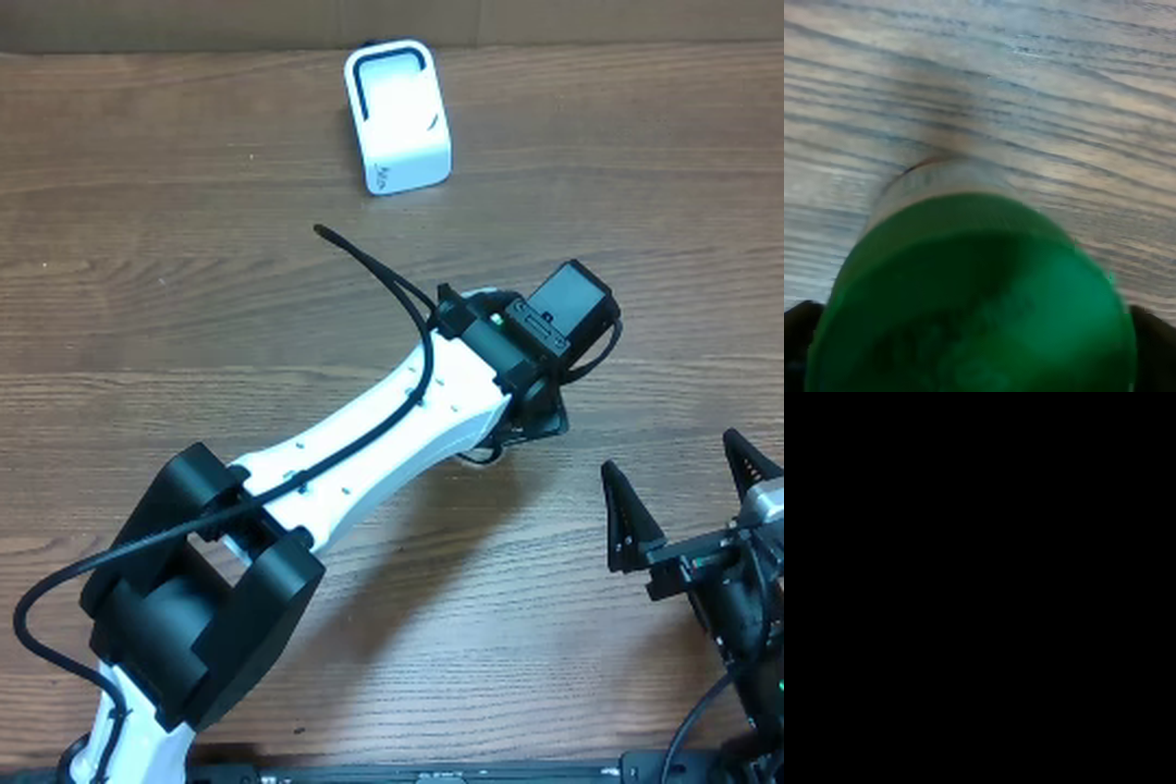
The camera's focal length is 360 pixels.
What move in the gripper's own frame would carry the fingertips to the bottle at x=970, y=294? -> Right 0.1 cm / up 2.9 cm / back 2.2 cm.
